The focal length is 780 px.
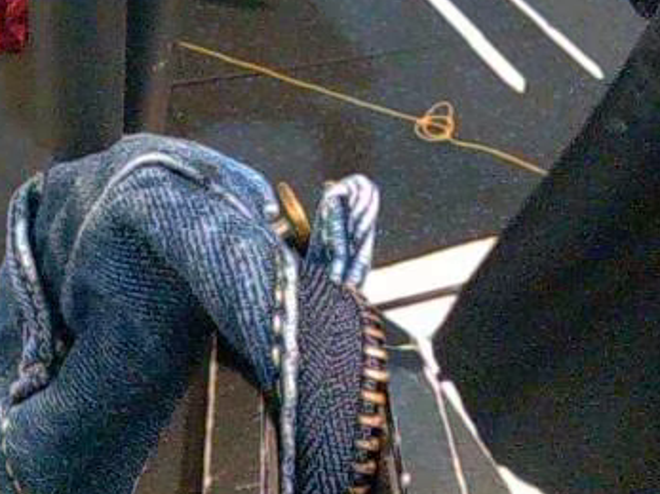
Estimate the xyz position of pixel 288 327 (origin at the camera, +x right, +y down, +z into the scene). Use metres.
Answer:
(-0.004, 0.008, 0.078)

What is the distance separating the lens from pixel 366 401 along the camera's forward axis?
0.076 m

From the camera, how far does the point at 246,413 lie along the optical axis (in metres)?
0.075

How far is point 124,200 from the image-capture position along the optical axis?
3.74 inches

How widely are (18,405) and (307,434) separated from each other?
5.6 centimetres

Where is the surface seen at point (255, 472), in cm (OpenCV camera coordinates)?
(-0.7, 2.0, 7.0)

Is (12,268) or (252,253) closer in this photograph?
(252,253)

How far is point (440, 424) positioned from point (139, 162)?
51mm

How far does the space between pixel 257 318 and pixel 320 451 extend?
0.047 feet

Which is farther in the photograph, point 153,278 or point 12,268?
point 12,268

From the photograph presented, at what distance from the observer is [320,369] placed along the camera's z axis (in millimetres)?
77

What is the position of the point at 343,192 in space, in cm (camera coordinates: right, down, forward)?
(0.1, -0.6, 9.3)

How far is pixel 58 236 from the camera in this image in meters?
0.114

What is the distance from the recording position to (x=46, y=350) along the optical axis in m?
0.111

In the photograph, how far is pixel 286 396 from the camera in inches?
2.99

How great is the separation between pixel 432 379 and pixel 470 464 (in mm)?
11

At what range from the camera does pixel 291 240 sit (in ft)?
0.314

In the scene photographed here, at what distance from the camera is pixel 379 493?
0.074m

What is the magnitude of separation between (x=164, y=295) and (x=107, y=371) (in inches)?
0.56
